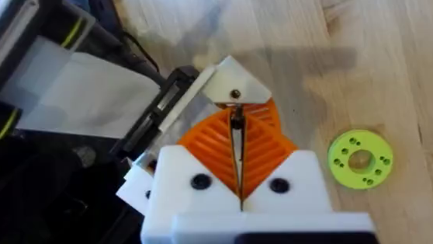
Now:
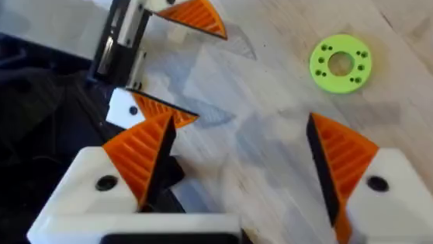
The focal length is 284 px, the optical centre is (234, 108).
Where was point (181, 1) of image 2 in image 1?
[248, 101]
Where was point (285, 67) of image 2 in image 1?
[305, 138]
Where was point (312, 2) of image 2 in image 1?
[358, 87]
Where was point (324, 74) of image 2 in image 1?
[341, 165]
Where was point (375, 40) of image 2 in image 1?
[400, 146]
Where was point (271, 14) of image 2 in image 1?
[313, 81]
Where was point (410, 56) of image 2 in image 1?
[424, 173]
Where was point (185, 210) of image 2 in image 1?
hidden
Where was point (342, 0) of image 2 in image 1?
[388, 97]
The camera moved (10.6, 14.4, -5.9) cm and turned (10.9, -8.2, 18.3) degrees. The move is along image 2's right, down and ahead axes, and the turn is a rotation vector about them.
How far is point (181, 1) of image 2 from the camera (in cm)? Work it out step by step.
Match in image 1: (248, 101)
Lens distortion: small
Without the rotation = (248, 101) rotated by (-10.9, 8.2, -18.3) degrees = (295, 144)
Disparity in y = 144 - 1 = 143 px
Pixels from centre = 144 - 108 = 36 px
Depth = (focal length × move down - pixels from centre × move ahead) / disparity = (284 × 14.4 - 36 × (-5.9)) / 143 = (4089.6 - (-212.4)) / 143 = 4302 / 143 = 30.1 cm
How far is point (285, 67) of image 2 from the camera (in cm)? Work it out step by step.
Match in image 1: (305, 138)
Lens distortion: small
Without the rotation = (305, 138) rotated by (-10.9, 8.2, -18.3) degrees = (368, 163)
Disparity in y = 163 - 67 = 96 px
Pixels from centre = 163 - 108 = 55 px
Depth = (focal length × move down - pixels from centre × move ahead) / disparity = (284 × 14.4 - 55 × (-5.9)) / 96 = (4089.6 - (-324.5)) / 96 = 4414.1 / 96 = 46.0 cm
